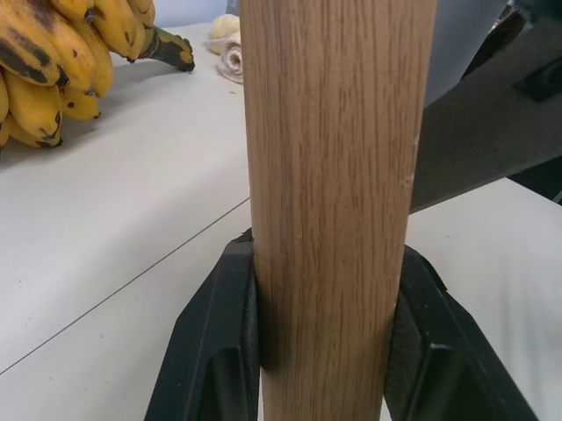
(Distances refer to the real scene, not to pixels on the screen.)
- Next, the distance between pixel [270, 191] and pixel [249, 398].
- Around 1.5in.
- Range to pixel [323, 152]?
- Its depth is about 2.5in.
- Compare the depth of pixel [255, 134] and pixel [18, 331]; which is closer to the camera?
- That would be pixel [255, 134].
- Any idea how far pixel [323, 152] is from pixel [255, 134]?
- Best guess: 0.6in.
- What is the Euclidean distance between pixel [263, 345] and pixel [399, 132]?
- Somewhere around 2.1in.
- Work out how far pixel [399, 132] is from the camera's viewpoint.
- Pixel [399, 132] sits about 2.5in away.
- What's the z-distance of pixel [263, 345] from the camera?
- About 3.1in from the camera.
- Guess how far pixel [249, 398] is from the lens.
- It's roughly 2.5in from the lens.
